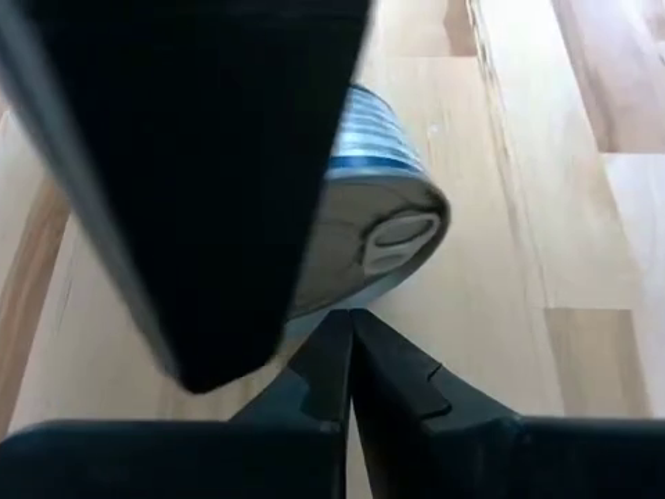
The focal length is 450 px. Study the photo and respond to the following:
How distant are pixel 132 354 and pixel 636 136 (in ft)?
0.741

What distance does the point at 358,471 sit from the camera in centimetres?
13.9

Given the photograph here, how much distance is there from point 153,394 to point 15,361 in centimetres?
5.1

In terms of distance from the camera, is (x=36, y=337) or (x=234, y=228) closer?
(x=234, y=228)

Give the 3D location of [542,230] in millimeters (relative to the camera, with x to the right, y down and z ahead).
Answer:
(82, -7, 179)

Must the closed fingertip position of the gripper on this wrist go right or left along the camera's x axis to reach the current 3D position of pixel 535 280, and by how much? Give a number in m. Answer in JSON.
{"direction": "right", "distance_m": 0.070}

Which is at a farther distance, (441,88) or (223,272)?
(441,88)

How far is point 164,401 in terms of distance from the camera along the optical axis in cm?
14.6

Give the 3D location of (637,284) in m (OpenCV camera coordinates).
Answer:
(0.113, 0.013, 0.171)

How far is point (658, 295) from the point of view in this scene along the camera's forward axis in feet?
0.555

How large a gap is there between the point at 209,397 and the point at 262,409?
0.318ft

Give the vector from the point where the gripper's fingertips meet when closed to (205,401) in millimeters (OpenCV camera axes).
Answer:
(-47, 30, 37)

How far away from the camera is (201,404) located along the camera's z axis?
5.75 inches

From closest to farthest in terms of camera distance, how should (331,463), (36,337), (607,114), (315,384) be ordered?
(331,463), (315,384), (36,337), (607,114)

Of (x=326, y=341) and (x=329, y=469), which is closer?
(x=329, y=469)

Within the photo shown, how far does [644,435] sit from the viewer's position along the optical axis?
36 mm

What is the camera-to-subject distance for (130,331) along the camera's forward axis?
15.5 centimetres

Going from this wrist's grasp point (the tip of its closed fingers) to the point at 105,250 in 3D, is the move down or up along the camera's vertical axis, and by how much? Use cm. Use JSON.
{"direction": "up", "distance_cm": 2.0}

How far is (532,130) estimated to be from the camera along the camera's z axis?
7.92 inches

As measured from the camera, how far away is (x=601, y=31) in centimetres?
23.1

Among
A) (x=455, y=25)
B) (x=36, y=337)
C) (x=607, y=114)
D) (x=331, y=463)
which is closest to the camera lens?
(x=331, y=463)

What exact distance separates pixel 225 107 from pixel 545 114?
20.4cm

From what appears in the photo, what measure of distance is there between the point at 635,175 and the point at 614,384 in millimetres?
91

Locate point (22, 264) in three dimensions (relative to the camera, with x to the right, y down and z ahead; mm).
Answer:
(-119, 6, 165)

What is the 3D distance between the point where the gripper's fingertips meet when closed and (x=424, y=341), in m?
0.057

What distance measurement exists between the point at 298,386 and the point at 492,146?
0.535 feet

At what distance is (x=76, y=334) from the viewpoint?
0.506ft
